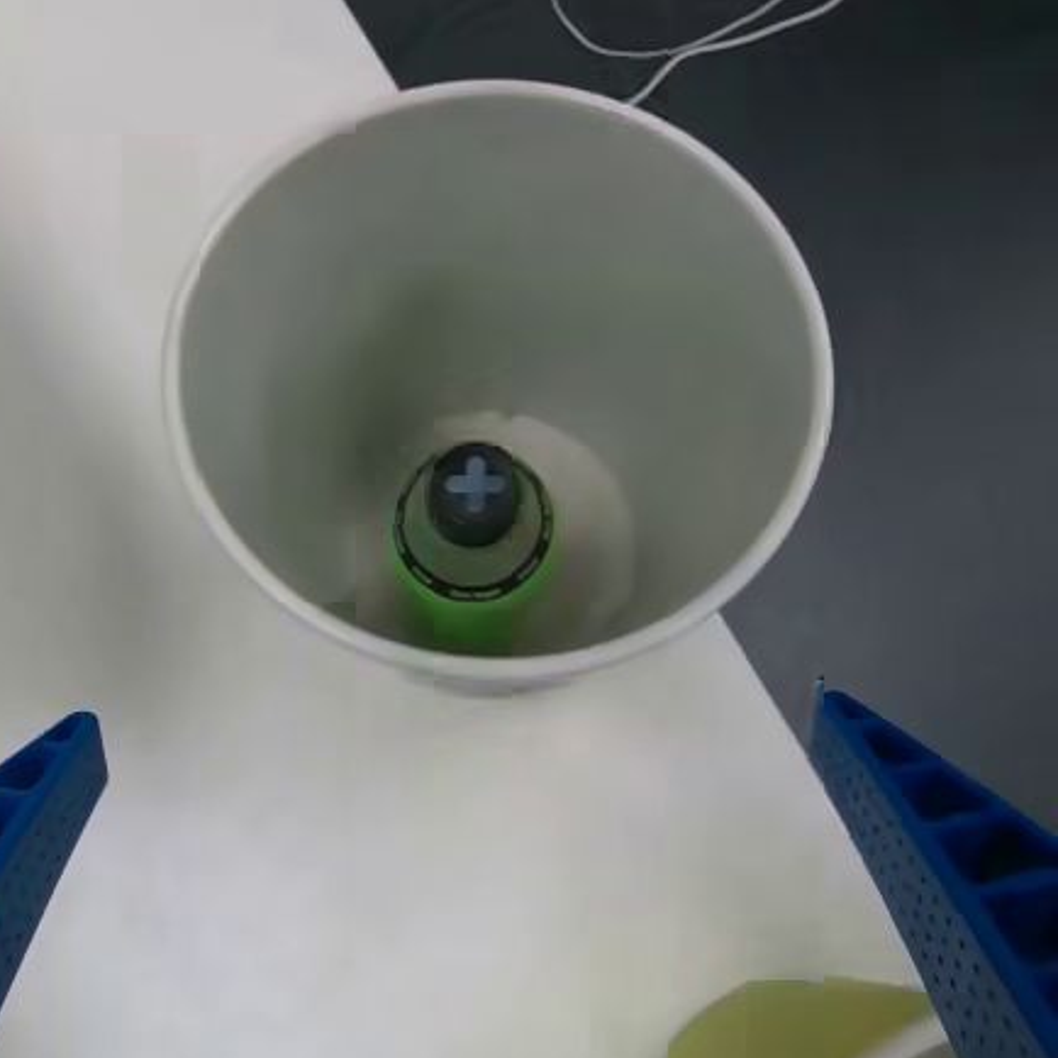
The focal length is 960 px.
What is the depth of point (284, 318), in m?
0.378
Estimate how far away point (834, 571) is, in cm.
123.1
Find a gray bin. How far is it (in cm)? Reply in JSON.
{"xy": [276, 298], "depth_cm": 36.5}
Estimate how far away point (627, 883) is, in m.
0.451
